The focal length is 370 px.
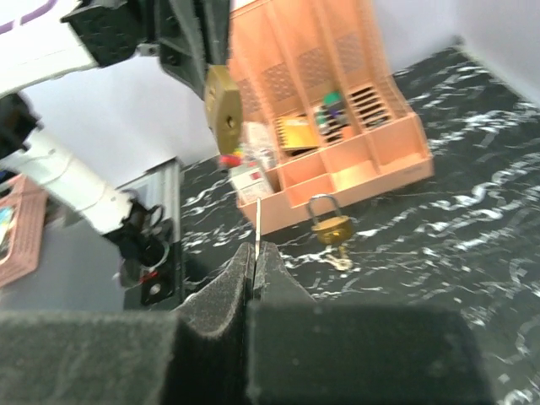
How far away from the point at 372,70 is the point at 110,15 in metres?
0.60

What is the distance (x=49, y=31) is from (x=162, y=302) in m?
0.47

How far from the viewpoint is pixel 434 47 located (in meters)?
0.84

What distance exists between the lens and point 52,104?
2.655ft

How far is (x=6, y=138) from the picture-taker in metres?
0.48

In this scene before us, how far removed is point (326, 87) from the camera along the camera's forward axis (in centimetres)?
82.6

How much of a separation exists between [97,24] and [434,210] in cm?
51.8

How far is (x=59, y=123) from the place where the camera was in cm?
84.3

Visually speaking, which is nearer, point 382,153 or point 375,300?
point 375,300

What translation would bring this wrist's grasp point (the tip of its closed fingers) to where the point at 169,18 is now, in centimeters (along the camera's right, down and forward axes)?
(-7.5, -16.4, 14.1)

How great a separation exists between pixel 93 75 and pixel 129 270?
16.44 inches

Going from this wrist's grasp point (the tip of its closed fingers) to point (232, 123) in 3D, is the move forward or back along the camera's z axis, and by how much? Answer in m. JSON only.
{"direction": "forward", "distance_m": 0.086}

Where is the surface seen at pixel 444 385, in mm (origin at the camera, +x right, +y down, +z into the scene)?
(14, 15, 29)

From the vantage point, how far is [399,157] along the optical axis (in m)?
0.66

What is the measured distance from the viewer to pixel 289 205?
2.090ft

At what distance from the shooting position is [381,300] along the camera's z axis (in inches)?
20.48

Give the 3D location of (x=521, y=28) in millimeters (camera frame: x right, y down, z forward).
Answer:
(435, -301, 618)

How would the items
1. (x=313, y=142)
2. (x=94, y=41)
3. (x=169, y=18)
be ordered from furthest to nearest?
(x=313, y=142) → (x=94, y=41) → (x=169, y=18)

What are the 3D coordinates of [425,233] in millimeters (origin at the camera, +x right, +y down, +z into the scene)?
(241, 48, 559)

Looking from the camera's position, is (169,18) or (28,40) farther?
(28,40)

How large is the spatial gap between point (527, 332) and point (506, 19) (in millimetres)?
547

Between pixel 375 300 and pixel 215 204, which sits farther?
pixel 215 204

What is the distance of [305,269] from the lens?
1.982 ft

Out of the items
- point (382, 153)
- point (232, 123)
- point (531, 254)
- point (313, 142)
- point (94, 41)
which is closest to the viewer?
point (232, 123)

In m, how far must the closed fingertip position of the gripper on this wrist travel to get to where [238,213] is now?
0.60

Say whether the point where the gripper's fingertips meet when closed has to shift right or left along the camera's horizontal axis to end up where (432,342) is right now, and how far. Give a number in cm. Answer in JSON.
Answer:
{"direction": "right", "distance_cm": 1.9}

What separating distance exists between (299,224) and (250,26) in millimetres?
395
